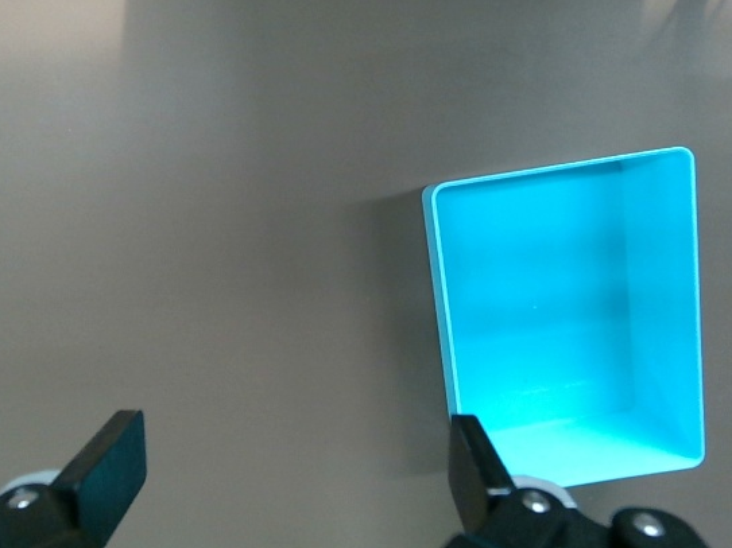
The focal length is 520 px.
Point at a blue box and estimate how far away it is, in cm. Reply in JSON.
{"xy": [564, 317], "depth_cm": 56.8}
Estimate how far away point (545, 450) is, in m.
0.54
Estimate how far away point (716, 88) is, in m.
0.54
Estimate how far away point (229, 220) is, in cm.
54.1
